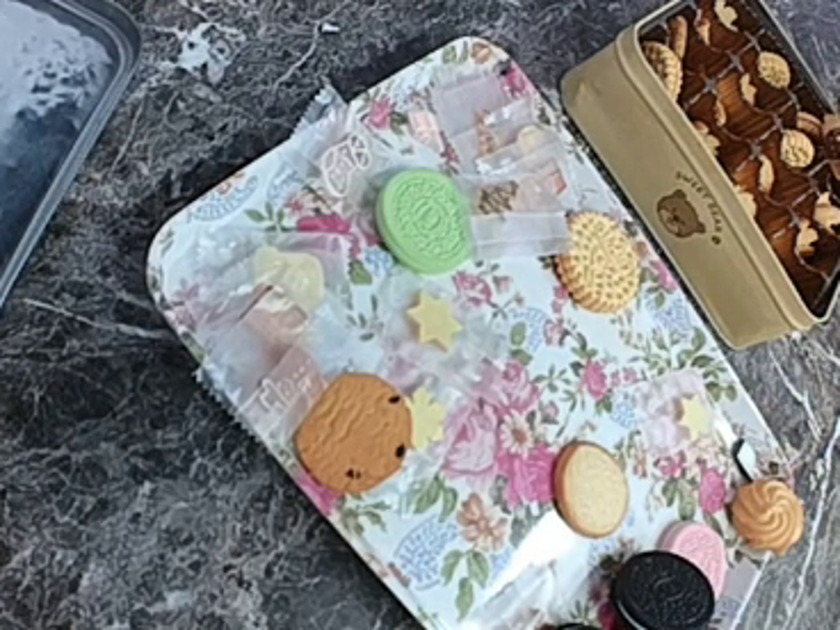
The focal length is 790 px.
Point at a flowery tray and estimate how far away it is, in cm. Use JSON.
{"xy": [466, 539], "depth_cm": 28.8}
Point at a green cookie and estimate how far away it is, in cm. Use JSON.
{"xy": [421, 204], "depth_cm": 31.0}
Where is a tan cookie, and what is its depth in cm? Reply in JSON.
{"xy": [354, 437], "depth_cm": 26.7}
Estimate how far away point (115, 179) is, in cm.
26.3
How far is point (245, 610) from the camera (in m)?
0.246
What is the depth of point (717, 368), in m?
0.374
